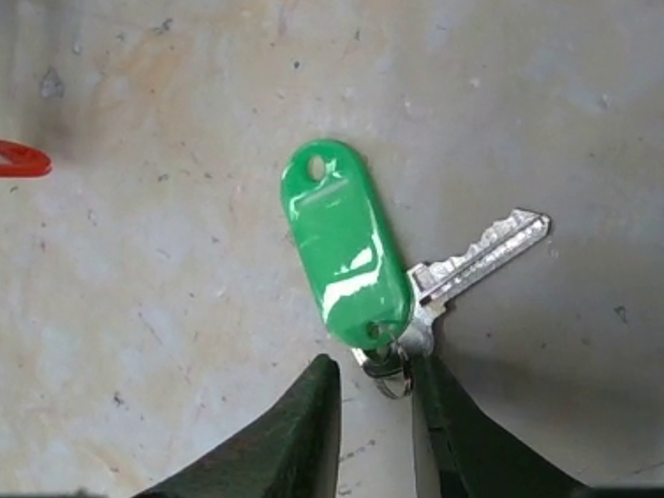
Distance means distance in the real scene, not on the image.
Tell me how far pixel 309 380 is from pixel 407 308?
3.2 cm

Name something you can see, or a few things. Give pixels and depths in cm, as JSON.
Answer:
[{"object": "green key", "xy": [346, 243], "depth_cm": 15.3}]

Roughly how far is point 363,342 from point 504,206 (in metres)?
0.043

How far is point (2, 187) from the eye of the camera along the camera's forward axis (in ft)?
0.710

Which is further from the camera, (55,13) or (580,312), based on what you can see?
(55,13)

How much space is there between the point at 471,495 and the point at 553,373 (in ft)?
0.229

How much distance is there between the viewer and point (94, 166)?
197 mm

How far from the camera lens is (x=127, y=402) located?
0.197 meters

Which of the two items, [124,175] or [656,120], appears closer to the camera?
[656,120]

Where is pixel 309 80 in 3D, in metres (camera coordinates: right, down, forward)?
(-0.005, -0.039, 0.160)

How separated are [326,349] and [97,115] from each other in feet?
0.301

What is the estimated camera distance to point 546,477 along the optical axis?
7.9cm

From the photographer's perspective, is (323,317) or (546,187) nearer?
(546,187)

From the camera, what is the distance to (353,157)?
0.154 metres

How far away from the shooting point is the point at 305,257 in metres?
0.159

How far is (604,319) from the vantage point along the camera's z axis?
13.0 centimetres

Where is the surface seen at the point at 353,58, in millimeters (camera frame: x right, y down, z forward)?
(5, -42, 154)

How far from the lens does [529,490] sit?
7.5 centimetres
